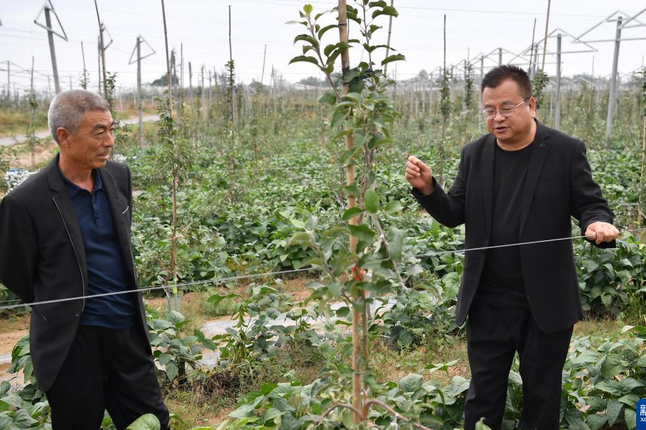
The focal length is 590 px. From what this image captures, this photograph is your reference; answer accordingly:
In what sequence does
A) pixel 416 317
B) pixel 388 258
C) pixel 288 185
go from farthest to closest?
pixel 288 185
pixel 416 317
pixel 388 258

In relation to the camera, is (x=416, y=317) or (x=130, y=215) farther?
(x=416, y=317)

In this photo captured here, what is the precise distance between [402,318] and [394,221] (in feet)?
8.14

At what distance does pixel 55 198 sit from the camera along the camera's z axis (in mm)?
2349

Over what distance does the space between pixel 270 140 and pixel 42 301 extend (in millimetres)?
13051

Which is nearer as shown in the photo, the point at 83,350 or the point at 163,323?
the point at 83,350

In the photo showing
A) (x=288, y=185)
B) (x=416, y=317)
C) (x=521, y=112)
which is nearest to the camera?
(x=521, y=112)

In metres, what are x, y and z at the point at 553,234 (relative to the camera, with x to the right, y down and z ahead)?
(0.94, 0.08, 2.39)

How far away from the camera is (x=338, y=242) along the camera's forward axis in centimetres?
186

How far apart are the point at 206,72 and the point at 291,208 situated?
67.0 ft

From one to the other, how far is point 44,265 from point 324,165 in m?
10.1

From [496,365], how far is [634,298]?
2963 millimetres

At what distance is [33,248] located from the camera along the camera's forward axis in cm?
233

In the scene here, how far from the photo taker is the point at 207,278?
6257 millimetres

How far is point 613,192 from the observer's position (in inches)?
339

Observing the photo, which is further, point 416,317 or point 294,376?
point 416,317

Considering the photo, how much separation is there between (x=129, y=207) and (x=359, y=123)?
1.36m

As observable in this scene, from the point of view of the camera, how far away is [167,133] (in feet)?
18.7

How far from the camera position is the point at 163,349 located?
4182 mm

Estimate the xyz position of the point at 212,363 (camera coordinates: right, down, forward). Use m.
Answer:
(-0.82, 1.09, 4.37)

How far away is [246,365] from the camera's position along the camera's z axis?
154 inches

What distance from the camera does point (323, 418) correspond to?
1983 mm

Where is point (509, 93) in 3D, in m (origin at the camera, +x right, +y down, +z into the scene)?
(0.74, -0.48, 2.34)
